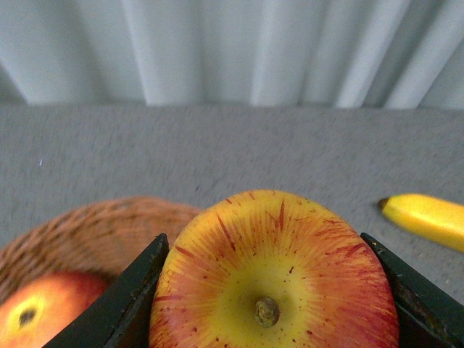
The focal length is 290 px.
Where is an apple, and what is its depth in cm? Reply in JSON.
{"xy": [272, 278], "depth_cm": 7.2}
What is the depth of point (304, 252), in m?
0.07
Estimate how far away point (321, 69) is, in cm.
37.5
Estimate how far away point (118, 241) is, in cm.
21.2
